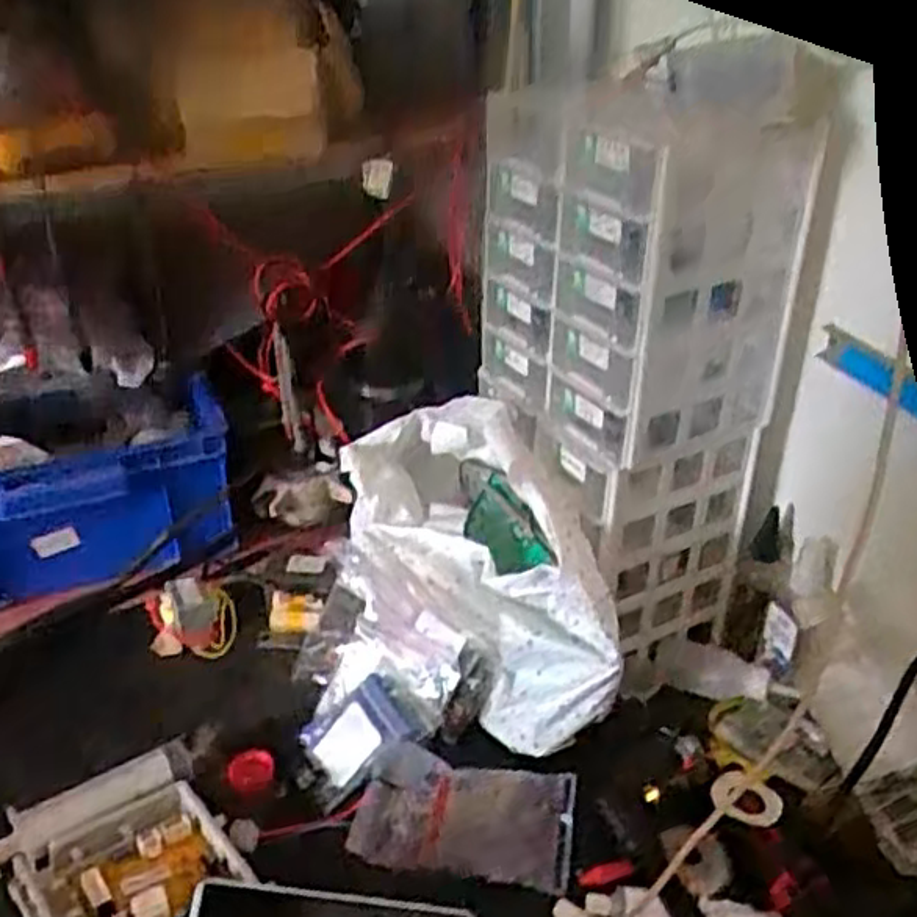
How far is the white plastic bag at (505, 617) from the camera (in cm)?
71.7
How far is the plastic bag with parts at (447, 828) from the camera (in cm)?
63.8
